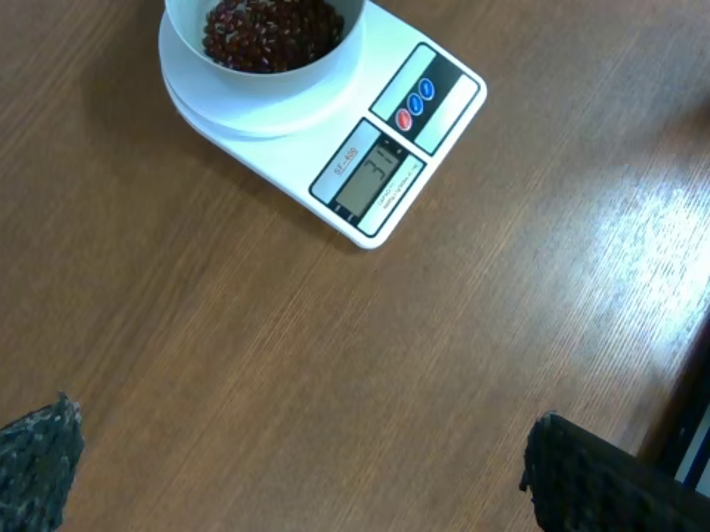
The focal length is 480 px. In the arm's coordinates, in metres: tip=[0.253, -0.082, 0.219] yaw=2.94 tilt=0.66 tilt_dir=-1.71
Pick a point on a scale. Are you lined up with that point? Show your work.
Scale: pixel (348, 141)
Going straight down, the gripper lands at: (324, 387)
Offset right in the picture ~ 0.015 m
Offset up in the picture ~ 0.165 m
Picture right, in the arm's axes = (cos(yaw), sin(yaw)) = (cos(2.94), sin(2.94)) = (-0.980, 0.200)
Picture up, in the arm's axes = (-sin(yaw), cos(yaw)) = (-0.200, -0.980)
Move = offset right * picture right + offset up * picture up = 0.015 * (-0.980, 0.200) + 0.165 * (-0.200, -0.980) = (-0.048, -0.159) m
Target = tip + move = (0.253, -0.082) + (-0.048, -0.159) = (0.205, -0.241) m
Length of the move = sqrt((-0.048)**2 + (-0.159)**2) = 0.166 m
Lined up (within 0.02 m)? 0.166 >= 0.02, so no
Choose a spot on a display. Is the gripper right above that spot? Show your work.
Display: pixel (380, 163)
Going straight down, the gripper lands at: (324, 387)
Offset right in the picture ~ 0.038 m
Offset up in the picture ~ 0.151 m
Picture right, in the arm's axes = (cos(yaw), sin(yaw)) = (cos(2.94), sin(2.94)) = (-0.980, 0.200)
Picture up, in the arm's axes = (-sin(yaw), cos(yaw)) = (-0.200, -0.980)
Move = offset right * picture right + offset up * picture up = 0.038 * (-0.980, 0.200) + 0.151 * (-0.200, -0.980) = (-0.067, -0.140) m
Target = tip + move = (0.253, -0.082) + (-0.067, -0.140) = (0.186, -0.222) m
Length of the move = sqrt((-0.067)**2 + (-0.140)**2) = 0.155 m
Lined up (within 0.02 m)? 0.155 >= 0.02, so no
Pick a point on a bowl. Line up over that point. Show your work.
Bowl: pixel (312, 71)
Going straight down, the gripper lands at: (324, 387)
Offset right in the picture ~ -0.007 m
Offset up in the picture ~ 0.185 m
Picture right, in the arm's axes = (cos(yaw), sin(yaw)) = (cos(2.94), sin(2.94)) = (-0.980, 0.200)
Picture up, in the arm's axes = (-sin(yaw), cos(yaw)) = (-0.200, -0.980)
Move = offset right * picture right + offset up * picture up = -0.007 * (-0.980, 0.200) + 0.185 * (-0.200, -0.980) = (-0.030, -0.183) m
Target = tip + move = (0.253, -0.082) + (-0.030, -0.183) = (0.223, -0.265) m
Length of the move = sqrt((-0.030)**2 + (-0.183)**2) = 0.185 m
Already lined up (within 0.02 m)? 0.185 >= 0.02, so no
